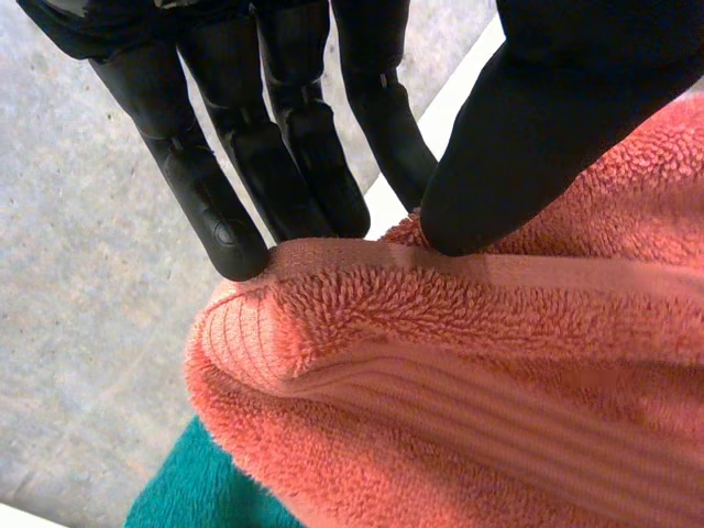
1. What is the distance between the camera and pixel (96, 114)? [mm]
508
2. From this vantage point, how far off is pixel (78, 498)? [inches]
21.0
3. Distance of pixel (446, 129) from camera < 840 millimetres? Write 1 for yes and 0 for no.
1
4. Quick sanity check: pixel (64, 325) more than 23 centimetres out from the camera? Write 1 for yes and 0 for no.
1
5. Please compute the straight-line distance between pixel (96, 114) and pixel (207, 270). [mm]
225
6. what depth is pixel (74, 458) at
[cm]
52.8
